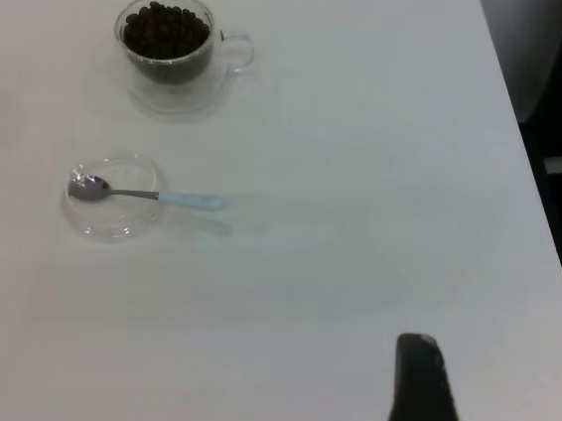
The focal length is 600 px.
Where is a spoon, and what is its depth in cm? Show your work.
Position in the image: (84, 188)
Opposite edges: (67, 186), (222, 198)
Apparent size = √((222 - 67)² + (198 - 186)²) = 155 px
Physical size ≈ 13.5 cm
Distance = focal length × physical size / apparent size = 600 × 13.5 / 155 = 52.3 cm
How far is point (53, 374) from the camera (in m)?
0.454
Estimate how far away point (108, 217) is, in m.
0.523
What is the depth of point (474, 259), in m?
0.521
